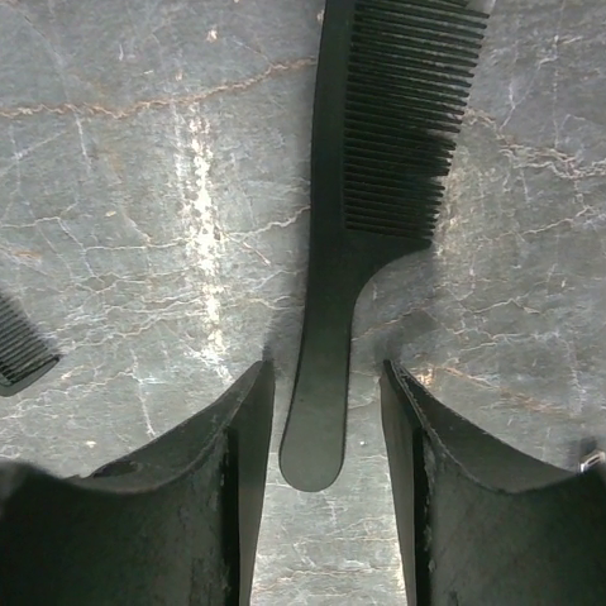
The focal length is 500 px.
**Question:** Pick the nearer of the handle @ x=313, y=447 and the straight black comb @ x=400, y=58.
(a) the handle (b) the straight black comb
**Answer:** b

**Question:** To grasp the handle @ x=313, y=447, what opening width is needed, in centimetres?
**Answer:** 1.6 centimetres

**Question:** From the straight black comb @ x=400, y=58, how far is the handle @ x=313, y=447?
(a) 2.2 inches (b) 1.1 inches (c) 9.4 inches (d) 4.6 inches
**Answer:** d

